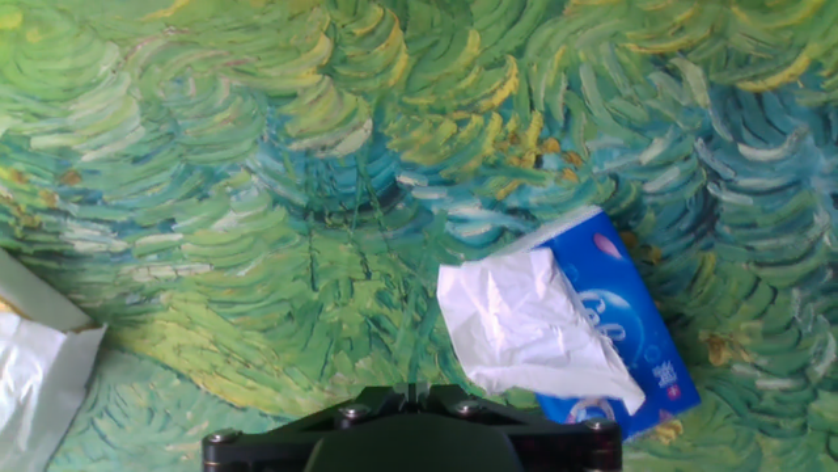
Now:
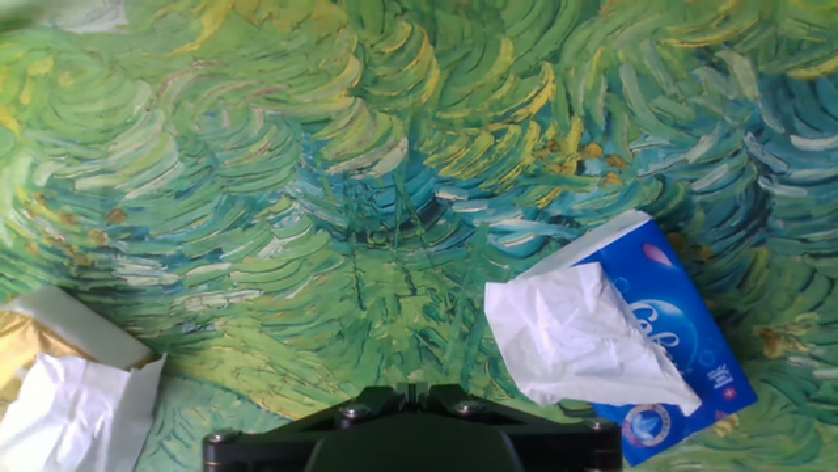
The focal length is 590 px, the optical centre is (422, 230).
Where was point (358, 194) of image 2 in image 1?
[319, 173]
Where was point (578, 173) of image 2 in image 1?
[536, 167]
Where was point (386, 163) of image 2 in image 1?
[350, 143]
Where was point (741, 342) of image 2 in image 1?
[688, 347]
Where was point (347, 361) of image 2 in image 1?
[295, 344]
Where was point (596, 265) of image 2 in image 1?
[548, 252]
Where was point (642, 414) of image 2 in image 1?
[587, 410]
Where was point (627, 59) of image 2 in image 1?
[587, 59]
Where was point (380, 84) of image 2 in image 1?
[348, 64]
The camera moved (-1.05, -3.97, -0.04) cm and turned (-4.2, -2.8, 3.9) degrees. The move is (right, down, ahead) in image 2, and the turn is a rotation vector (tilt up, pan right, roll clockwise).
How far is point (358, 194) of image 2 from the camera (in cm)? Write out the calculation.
Same point in image 1: (319, 173)
Lens distortion: small
Corrected for the turn = (319, 173) rotated by (4.2, 2.8, -3.9) degrees = (343, 136)
Disparity in y = 136 - 194 = -58 px
Pixels from centre = 136 - 230 = -94 px
Depth = (focal length · move down - pixels from centre · move ahead) / disparity = (590 · (-3.97) - (-94) · (-0.04)) / (-58) = (-2342.3 - 3.76) / (-58) = -2346.06 / (-58) = 40.4 cm
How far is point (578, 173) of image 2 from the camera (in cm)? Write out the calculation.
Same point in image 1: (536, 167)
Lens distortion: small
Corrected for the turn = (536, 167) rotated by (4.2, 2.8, -3.9) degrees = (561, 113)
Disparity in y = 113 - 173 = -60 px
Pixels from centre = 113 - 230 = -117 px
Depth = (focal length · move down - pixels from centre · move ahead) / disparity = (590 · (-3.97) - (-117) · (-0.04)) / (-60) = (-2342.3 - 4.68) / (-60) = -2346.98 / (-60) = 39.1 cm
